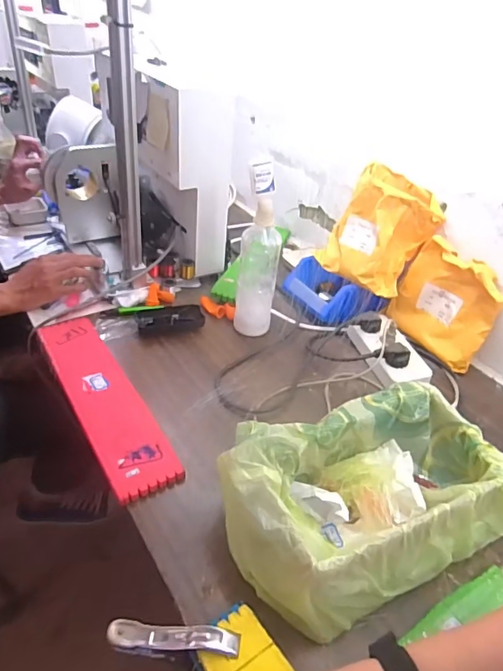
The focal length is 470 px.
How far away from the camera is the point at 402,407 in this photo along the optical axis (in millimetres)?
532

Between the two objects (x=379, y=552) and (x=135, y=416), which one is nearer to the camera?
(x=379, y=552)

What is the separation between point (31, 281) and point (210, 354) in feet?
1.038

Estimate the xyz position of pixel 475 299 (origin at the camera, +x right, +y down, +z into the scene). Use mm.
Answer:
(337, -55, 713)

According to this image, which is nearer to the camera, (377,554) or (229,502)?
(377,554)

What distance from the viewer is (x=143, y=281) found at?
2.723ft

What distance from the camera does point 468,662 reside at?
31.7cm

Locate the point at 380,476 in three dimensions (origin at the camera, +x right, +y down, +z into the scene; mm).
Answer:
(138, 151, 508)

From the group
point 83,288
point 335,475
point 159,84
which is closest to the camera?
point 335,475

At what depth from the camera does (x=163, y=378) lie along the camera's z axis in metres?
0.682

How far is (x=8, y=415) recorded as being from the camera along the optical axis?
31.97 inches

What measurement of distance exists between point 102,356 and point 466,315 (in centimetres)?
55.3

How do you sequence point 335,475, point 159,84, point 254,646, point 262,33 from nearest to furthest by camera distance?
point 254,646 → point 335,475 → point 159,84 → point 262,33

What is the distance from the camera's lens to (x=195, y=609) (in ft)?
1.462

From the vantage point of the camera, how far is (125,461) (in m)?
0.553

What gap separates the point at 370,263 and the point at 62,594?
93.9cm

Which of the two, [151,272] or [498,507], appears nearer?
[498,507]

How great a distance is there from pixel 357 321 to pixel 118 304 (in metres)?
0.404

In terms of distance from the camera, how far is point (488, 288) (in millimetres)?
676

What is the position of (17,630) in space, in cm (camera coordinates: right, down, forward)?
(-48.0, 60.5, 97.3)

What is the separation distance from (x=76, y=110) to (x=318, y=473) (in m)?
0.992

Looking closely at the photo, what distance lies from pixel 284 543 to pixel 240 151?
934mm

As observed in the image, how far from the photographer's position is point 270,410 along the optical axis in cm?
65.6
